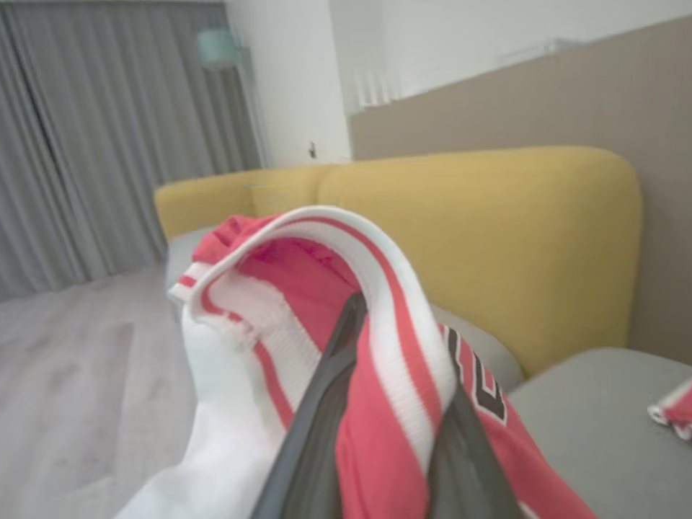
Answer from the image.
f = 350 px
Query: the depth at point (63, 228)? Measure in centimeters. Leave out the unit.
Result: 296.1
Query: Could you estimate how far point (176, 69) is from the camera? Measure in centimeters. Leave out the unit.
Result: 312.2
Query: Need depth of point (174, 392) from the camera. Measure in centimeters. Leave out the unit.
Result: 130.1
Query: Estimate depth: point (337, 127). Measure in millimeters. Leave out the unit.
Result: 1874
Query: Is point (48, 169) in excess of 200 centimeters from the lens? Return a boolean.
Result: True
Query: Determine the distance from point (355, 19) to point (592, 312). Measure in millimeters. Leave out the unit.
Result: 1693
